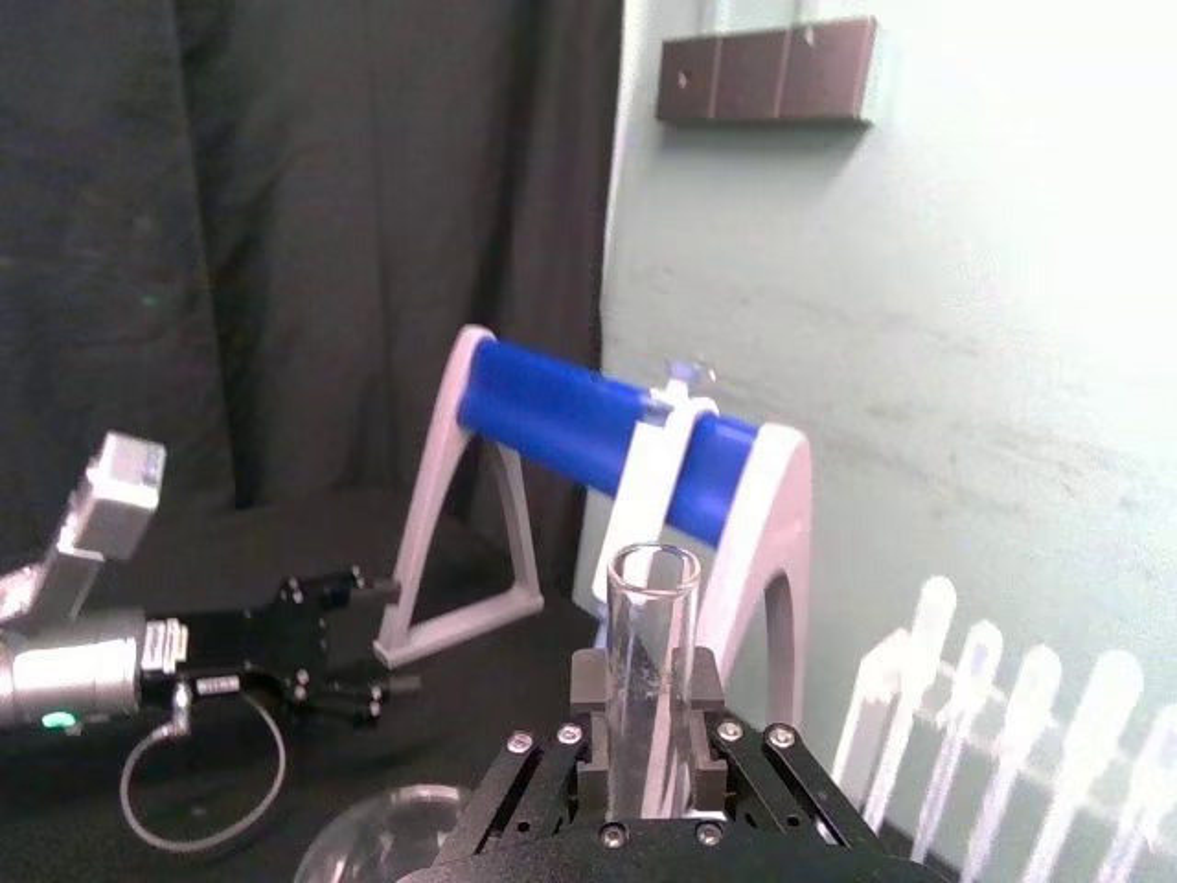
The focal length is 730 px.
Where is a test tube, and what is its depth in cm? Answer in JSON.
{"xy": [651, 574], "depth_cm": 14.0}
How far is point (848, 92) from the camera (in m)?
0.697
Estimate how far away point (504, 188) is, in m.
0.901
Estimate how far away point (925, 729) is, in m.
0.793
